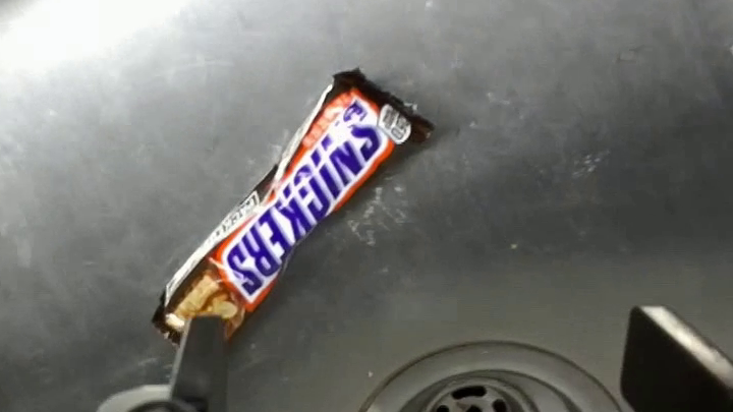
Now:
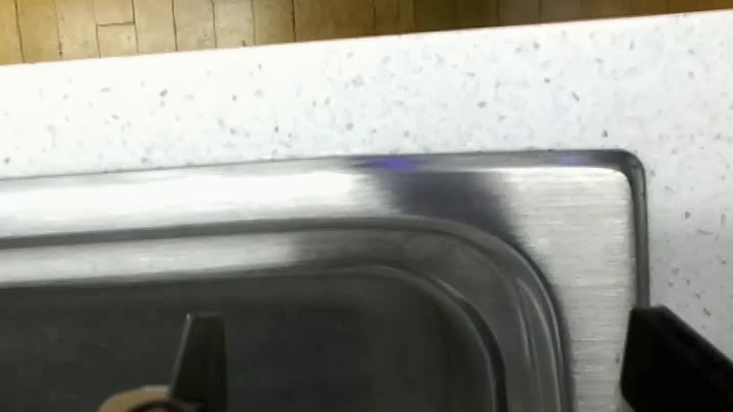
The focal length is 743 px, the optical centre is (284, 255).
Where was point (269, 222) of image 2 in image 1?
out of view
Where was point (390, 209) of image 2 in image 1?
out of view
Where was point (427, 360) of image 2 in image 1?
out of view
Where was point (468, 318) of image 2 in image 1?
out of view
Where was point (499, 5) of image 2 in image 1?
out of view
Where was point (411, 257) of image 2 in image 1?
out of view
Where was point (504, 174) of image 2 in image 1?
out of view
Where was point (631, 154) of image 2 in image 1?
out of view
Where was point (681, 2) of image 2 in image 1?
out of view
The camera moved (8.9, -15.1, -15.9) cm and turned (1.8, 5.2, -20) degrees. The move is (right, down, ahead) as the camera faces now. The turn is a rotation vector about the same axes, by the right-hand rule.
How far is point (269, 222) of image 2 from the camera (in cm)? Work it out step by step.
In image 1: out of view, so can't triangulate
Estimated depth ≈ 26.1 cm
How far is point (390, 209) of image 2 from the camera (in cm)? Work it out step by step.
In image 1: out of view, so can't triangulate
Estimated depth ≈ 25.7 cm
